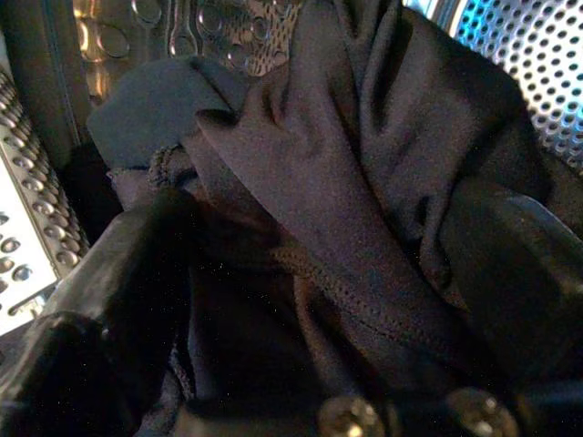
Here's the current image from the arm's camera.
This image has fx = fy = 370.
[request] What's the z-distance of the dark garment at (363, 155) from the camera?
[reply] The camera is 3.5 in from the dark garment at (363, 155).
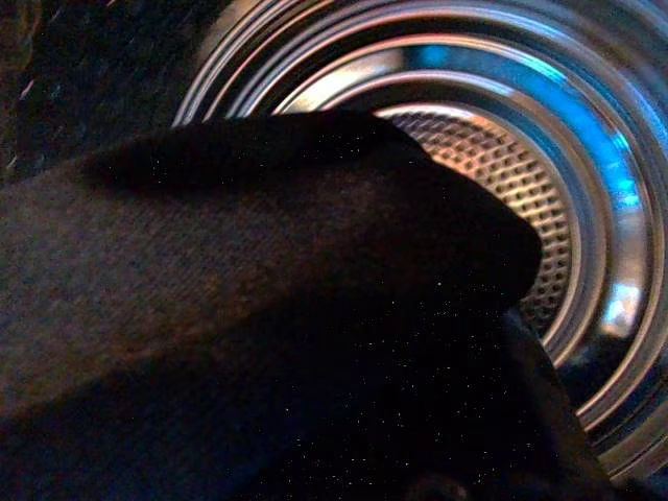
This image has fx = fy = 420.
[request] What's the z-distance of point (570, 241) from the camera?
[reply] The camera is 16.4 in from point (570, 241).
